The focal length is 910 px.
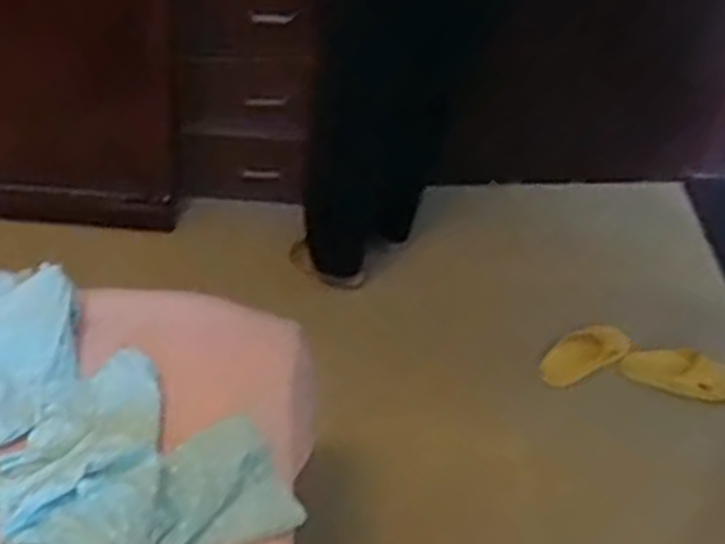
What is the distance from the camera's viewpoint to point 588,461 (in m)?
2.107

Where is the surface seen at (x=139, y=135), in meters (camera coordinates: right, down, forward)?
(-0.540, -0.332, 2.175)

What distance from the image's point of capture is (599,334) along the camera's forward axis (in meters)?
2.061

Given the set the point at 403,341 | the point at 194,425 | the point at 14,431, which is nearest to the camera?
the point at 14,431

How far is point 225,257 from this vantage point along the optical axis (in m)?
2.251

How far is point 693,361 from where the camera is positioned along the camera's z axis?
1.971 meters

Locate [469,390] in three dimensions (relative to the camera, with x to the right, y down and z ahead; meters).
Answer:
(0.247, 0.278, 2.153)

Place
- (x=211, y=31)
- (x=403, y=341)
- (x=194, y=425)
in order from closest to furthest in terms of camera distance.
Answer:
(x=194, y=425), (x=211, y=31), (x=403, y=341)

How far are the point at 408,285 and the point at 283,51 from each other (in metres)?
0.618

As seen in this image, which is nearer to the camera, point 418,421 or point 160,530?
point 160,530

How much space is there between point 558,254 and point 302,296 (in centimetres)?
61.3

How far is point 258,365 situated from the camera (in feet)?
4.051

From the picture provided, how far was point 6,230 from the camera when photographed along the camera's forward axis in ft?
7.141

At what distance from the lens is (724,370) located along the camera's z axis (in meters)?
1.985

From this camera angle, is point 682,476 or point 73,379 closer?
point 73,379

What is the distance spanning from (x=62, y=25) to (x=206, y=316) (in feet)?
3.547

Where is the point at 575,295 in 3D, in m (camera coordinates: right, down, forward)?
(0.477, 0.053, 2.110)

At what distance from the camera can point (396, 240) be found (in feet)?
7.205

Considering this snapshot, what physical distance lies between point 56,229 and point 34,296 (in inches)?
45.55

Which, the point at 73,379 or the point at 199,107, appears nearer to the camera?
the point at 73,379

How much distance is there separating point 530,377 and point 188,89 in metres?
1.016

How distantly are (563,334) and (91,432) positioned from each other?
4.350 ft

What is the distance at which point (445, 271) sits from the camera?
85.84 inches
